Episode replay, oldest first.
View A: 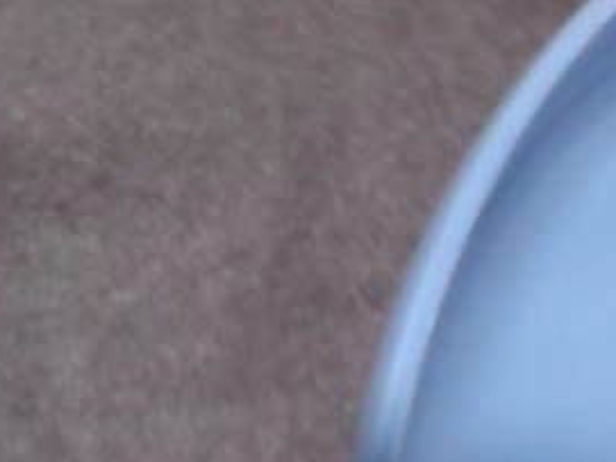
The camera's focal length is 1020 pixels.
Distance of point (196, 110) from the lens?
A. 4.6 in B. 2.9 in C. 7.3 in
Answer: C
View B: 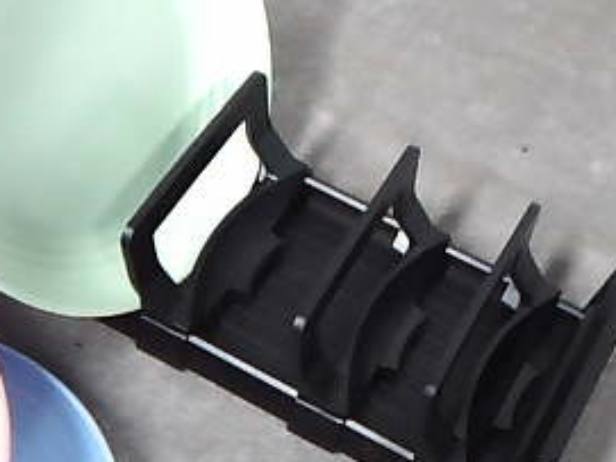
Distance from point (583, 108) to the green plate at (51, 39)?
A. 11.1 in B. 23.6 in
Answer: A
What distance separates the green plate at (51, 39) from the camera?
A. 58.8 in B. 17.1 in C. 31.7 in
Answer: B
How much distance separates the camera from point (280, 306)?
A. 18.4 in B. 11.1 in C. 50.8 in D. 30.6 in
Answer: A
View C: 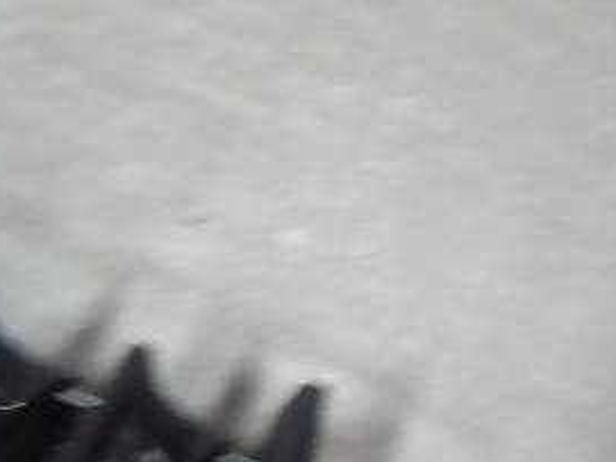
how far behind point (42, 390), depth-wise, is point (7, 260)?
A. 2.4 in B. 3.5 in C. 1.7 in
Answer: A
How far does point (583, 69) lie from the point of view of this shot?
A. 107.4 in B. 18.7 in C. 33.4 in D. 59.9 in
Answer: B
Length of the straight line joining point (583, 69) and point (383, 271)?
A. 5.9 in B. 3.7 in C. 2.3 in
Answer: A
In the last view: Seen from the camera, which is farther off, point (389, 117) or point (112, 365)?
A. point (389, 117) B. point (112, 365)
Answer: A
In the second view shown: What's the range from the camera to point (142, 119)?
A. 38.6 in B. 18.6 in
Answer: B
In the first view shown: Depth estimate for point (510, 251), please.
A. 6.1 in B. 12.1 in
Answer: A
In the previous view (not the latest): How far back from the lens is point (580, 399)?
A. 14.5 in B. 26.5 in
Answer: A
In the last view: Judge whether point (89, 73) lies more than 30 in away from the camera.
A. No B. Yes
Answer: A
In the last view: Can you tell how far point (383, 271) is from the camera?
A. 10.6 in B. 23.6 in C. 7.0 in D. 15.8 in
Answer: D
